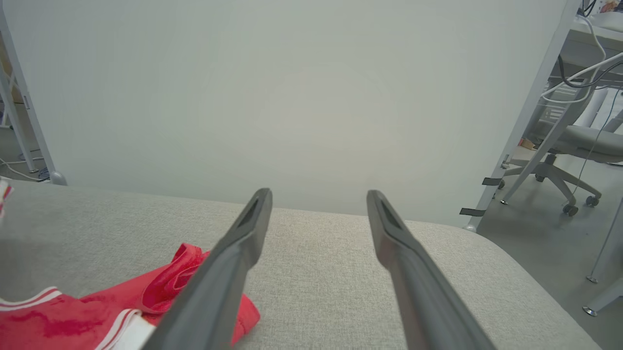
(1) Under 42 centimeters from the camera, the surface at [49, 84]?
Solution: no
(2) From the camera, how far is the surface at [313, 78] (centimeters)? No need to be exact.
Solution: around 50 centimeters
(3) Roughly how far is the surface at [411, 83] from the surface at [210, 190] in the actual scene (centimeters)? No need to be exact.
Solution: around 56 centimeters
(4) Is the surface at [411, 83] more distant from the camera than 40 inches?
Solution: no
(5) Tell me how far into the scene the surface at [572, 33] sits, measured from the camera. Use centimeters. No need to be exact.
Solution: around 50 centimeters
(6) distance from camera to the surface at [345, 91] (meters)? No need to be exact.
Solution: around 0.51 meters
